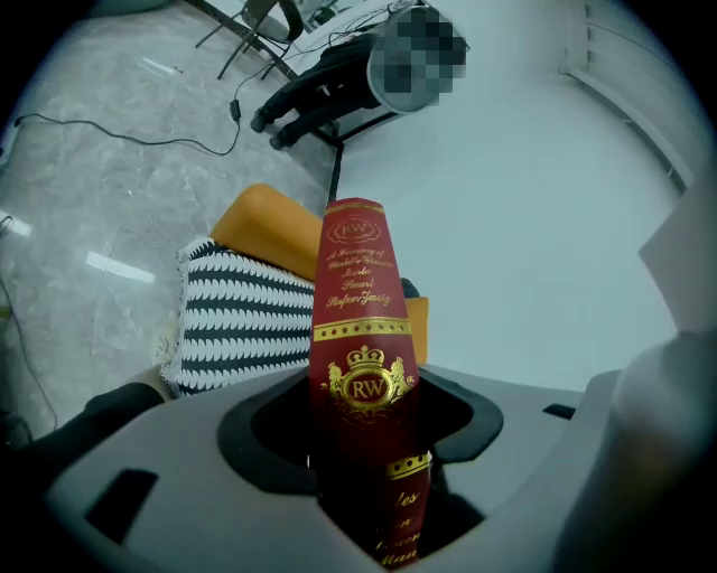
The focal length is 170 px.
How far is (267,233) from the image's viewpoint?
29.6cm

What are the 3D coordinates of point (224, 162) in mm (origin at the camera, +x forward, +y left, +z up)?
(576, 647, 591)

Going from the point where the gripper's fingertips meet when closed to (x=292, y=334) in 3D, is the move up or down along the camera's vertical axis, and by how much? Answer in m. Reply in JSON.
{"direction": "down", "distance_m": 0.083}

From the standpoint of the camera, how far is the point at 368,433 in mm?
72

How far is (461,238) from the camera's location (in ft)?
2.23

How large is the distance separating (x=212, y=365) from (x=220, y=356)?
2.5 cm

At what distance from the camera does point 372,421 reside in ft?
0.24

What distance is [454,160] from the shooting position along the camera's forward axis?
2.489ft

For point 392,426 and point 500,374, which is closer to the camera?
point 392,426

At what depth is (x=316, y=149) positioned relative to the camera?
3.741 feet

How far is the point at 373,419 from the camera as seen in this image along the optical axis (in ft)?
0.24

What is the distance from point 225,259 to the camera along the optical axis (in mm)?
329

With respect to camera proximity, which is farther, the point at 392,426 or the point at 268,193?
the point at 268,193

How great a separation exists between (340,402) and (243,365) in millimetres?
357

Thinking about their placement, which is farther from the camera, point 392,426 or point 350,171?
point 350,171

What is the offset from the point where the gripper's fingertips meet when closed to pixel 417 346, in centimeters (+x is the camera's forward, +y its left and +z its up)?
(39.5, -17.6, -14.1)

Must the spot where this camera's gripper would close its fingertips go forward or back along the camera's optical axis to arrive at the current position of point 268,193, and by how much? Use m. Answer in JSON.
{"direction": "forward", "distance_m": 0.156}

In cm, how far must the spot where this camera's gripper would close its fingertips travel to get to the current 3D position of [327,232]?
9.7

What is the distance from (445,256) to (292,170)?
105.9cm

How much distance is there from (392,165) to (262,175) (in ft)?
2.64

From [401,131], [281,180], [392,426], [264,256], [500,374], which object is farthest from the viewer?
[401,131]

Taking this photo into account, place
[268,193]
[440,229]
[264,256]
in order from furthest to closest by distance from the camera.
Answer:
[440,229], [264,256], [268,193]

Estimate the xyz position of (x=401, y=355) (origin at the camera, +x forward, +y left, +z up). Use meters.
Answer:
(0.091, -0.024, -0.040)

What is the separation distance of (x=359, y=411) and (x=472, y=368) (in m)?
0.69

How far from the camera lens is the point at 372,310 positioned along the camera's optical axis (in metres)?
0.10

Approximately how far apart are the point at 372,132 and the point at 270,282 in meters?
1.57

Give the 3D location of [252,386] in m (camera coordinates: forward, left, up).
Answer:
(0.070, 0.054, -0.051)
